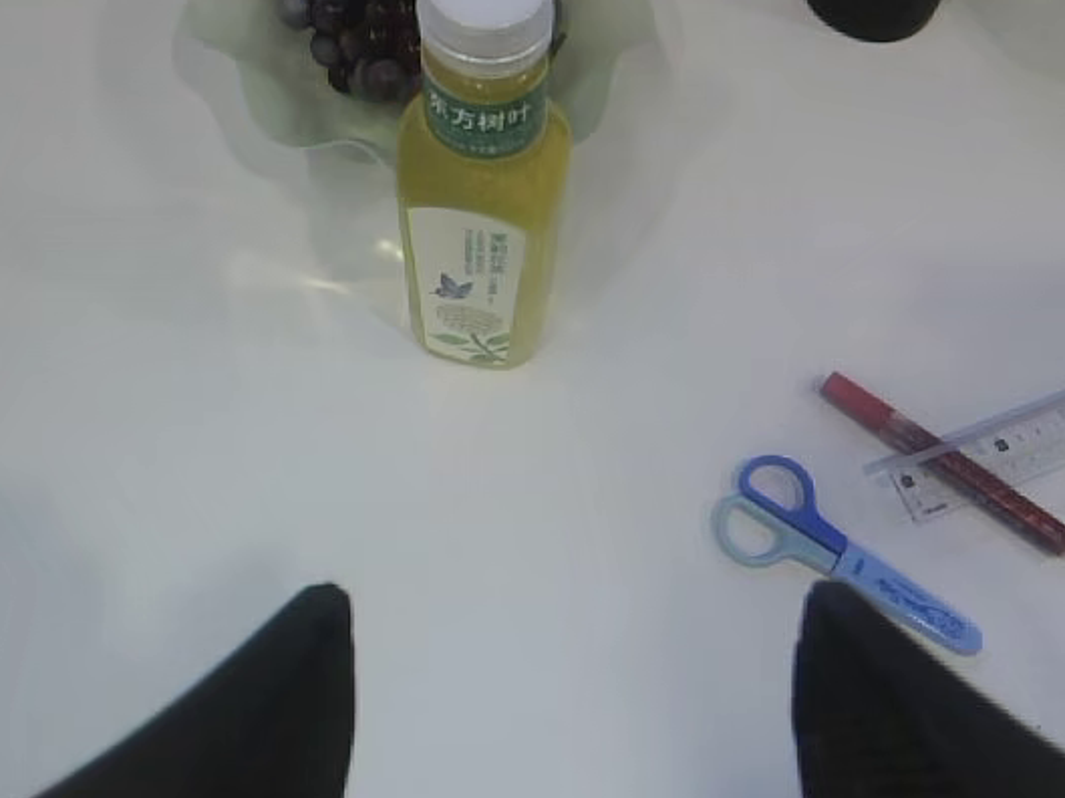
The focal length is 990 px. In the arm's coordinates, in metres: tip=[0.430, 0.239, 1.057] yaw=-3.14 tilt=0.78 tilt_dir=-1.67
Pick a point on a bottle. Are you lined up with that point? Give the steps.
Bottle: pixel (484, 146)
Where the gripper would land if lowered straight down: (492, 763)
Gap right in the picture ≈ -0.015 m
Gap up in the picture ≈ 0.183 m
Picture right, in the arm's axes = (cos(yaw), sin(yaw)) = (cos(-3.14), sin(-3.14)) = (-1.000, -0.002)
Picture up, in the arm's axes = (-sin(yaw), cos(yaw)) = (0.002, -1.000)
Move = gap right × picture right + gap up × picture up = -0.015 × (-1.000, -0.002) + 0.183 × (0.002, -1.000) = (0.015, -0.183) m
Target = tip + move = (0.430, 0.239) + (0.015, -0.183) = (0.445, 0.056) m
Distance to move = √(0.015² + (-0.183)²) = 0.184 m
Lined up (within 0.02 m)? 0.184 ≥ 0.02, so no
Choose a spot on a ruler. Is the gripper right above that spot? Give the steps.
Ruler: pixel (1055, 432)
Where the gripper would land if lowered straight down: (492, 763)
Gap right in the picture ≈ 0.255 m
Gap up in the picture ≈ 0.148 m
Picture right, in the arm's axes = (cos(yaw), sin(yaw)) = (cos(-3.14), sin(-3.14)) = (-1.000, -0.002)
Picture up, in the arm's axes = (-sin(yaw), cos(yaw)) = (0.002, -1.000)
Move = gap right × picture right + gap up × picture up = 0.255 × (-1.000, -0.002) + 0.148 × (0.002, -1.000) = (-0.255, -0.149) m
Target = tip + move = (0.430, 0.239) + (-0.255, -0.149) = (0.175, 0.090) m
Distance to move = √((-0.255)² + (-0.149)²) = 0.295 m
Lined up (within 0.02 m)? 0.295 ≥ 0.02, so no
